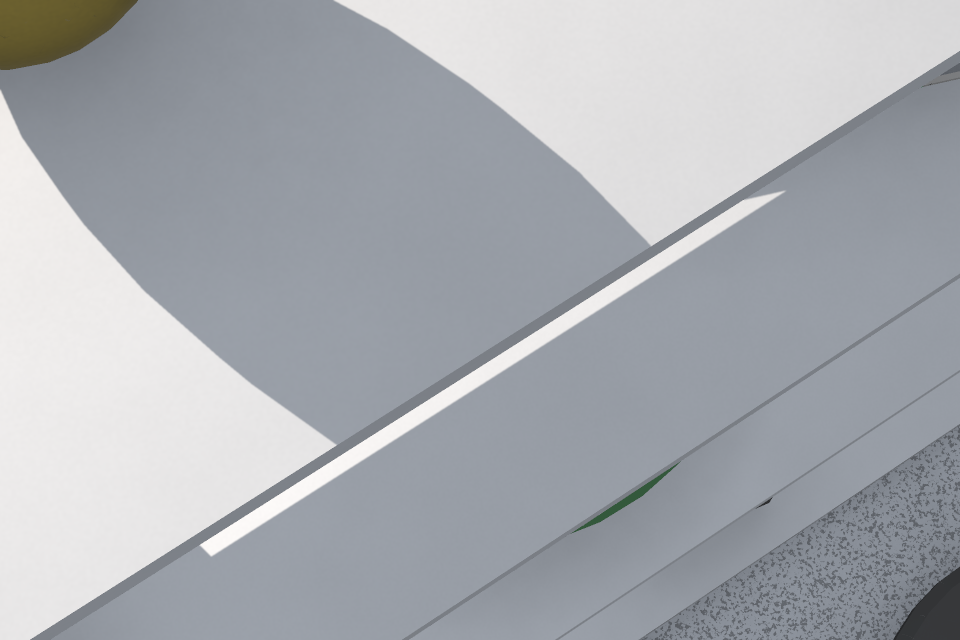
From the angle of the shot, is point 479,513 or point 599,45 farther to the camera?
point 479,513

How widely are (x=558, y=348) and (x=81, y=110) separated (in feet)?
0.64

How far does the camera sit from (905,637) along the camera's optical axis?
77.3 centimetres

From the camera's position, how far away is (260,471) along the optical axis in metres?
0.26

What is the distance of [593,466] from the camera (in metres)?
0.44

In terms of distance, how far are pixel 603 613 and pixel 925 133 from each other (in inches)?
14.42

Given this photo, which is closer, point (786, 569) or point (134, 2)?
point (134, 2)

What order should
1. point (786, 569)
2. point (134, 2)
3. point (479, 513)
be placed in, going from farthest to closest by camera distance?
1. point (786, 569)
2. point (479, 513)
3. point (134, 2)

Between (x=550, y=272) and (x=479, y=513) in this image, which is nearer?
(x=550, y=272)

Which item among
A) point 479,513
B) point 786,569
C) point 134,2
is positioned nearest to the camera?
point 134,2

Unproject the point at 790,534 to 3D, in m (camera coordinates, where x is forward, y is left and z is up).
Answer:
(0.795, -0.126, -0.087)

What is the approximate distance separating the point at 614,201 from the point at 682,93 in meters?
0.02

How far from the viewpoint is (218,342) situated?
0.855 feet

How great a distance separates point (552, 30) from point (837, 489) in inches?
21.85

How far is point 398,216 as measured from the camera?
26.6 cm

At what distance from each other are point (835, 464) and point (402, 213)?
56.5 centimetres

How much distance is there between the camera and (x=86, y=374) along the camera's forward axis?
0.26 meters

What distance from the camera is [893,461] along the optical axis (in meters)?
0.80

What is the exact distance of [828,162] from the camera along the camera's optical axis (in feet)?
1.51

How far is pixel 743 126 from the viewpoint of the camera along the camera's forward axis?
10.62 inches

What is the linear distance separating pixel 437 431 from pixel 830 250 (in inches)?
3.96

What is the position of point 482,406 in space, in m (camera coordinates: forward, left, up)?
(0.443, -0.001, -0.020)

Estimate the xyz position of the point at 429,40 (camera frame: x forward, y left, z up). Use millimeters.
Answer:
(274, 7, 39)
